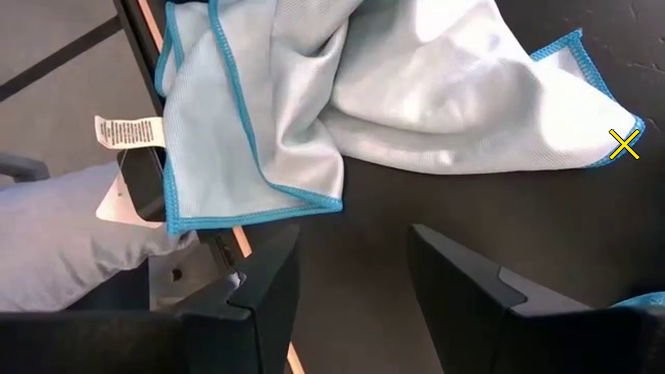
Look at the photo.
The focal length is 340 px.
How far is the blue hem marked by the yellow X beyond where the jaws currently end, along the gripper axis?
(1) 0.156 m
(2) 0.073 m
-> (2) 0.073 m
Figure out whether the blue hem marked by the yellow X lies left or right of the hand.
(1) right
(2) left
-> (1) right
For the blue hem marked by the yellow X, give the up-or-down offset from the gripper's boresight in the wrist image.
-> up by 0.015 m
